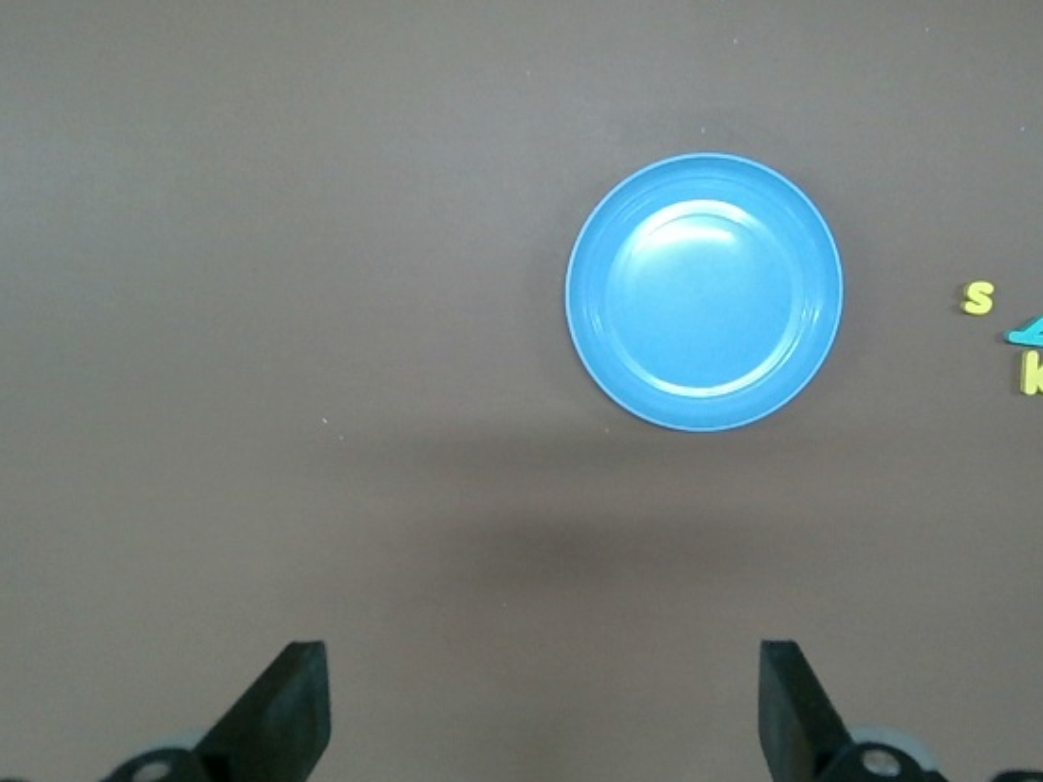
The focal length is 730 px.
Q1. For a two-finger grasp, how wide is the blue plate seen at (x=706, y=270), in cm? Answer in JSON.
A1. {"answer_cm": 19.6}

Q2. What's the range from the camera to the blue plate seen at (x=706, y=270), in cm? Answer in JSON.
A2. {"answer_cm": 53.3}

